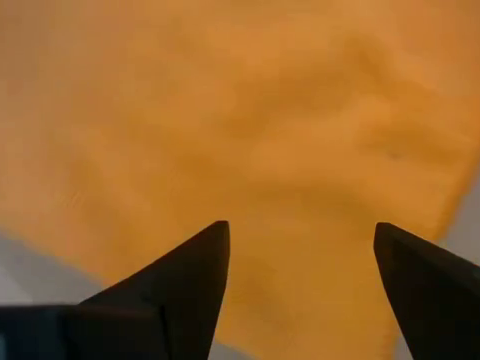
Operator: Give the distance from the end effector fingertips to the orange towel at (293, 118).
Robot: I estimate 6.0 cm.
